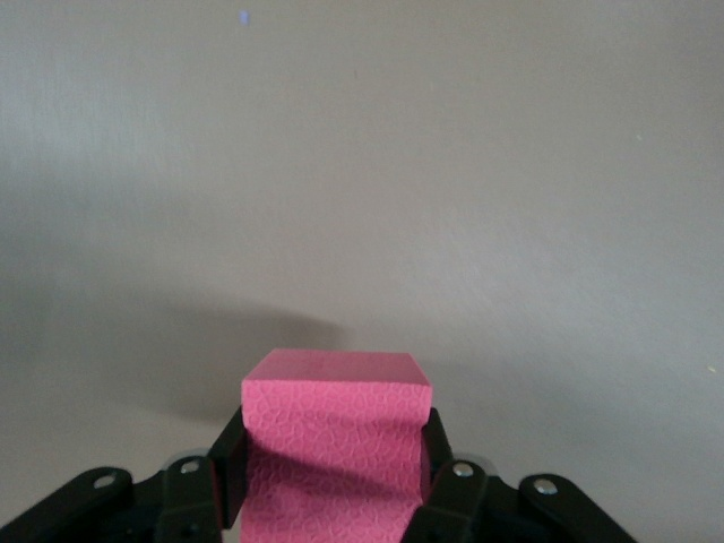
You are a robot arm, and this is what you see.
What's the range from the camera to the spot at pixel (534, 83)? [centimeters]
25.5 cm
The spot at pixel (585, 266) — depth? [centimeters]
26.7 cm
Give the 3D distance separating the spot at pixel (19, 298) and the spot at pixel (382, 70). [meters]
0.228 m
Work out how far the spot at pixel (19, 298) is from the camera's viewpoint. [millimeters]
225 mm
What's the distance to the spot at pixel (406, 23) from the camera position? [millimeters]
243 mm
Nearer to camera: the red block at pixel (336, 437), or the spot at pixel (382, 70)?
The red block at pixel (336, 437)
